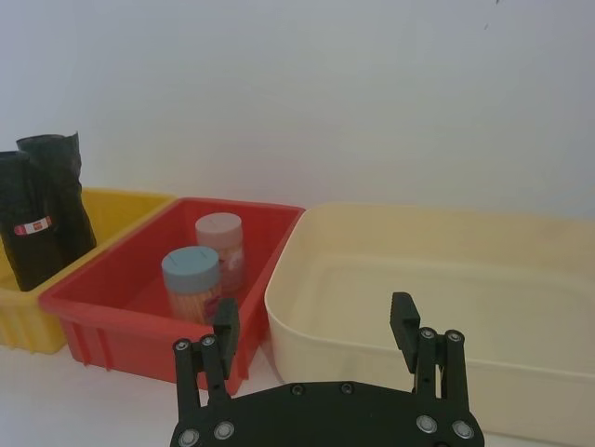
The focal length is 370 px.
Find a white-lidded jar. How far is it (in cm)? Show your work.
Position in the image: (219, 232)
Edge pixels: (217, 214), (226, 291)
Size in pixels = sqrt((226 - 217)^2 + (291 - 214)^2) = 78 px
True size ≈ 8.7 cm
Depth = focal length * true size / size in pixels = 370 * 8.7 / 78 = 41.3 cm
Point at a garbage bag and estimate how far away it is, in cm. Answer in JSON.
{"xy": [54, 154], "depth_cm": 40.6}
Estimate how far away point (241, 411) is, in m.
0.104
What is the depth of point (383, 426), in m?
0.098
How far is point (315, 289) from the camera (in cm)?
42.7
